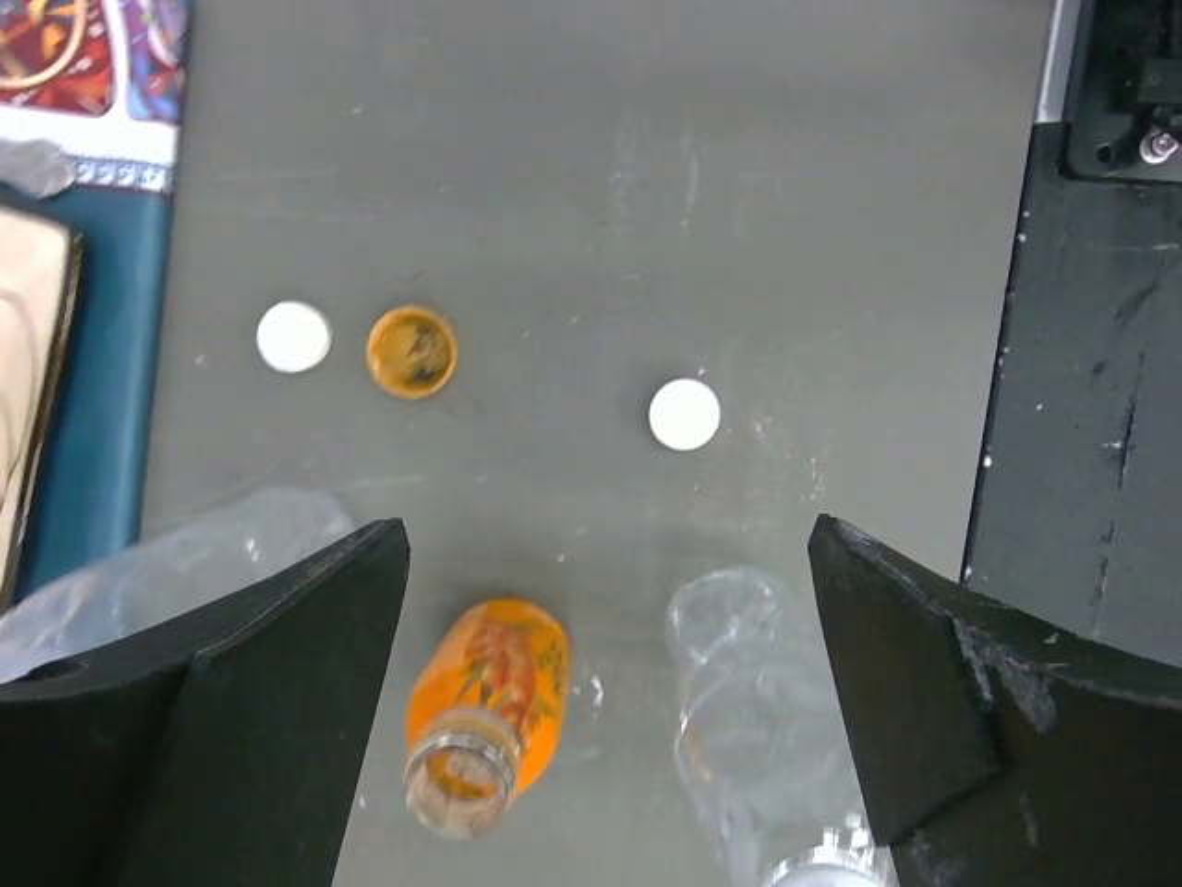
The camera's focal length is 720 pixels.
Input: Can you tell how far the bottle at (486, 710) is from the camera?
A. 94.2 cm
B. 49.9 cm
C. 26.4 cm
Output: C.
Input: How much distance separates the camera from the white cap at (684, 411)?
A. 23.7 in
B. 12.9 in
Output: B.
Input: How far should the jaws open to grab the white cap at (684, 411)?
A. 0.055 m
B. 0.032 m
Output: B.
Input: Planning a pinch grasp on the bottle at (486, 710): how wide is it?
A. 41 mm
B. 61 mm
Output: B.
